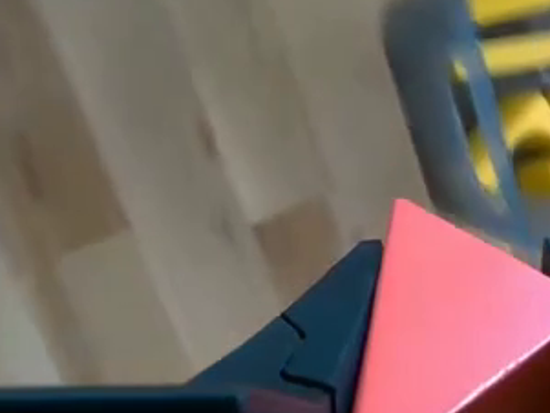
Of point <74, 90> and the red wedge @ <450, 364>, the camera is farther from point <74, 90>.
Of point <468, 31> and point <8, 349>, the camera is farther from point <8, 349>.
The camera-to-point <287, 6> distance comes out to 11in.
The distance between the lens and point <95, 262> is 10in.
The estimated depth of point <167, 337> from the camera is 11in.
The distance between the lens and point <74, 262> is 10in.
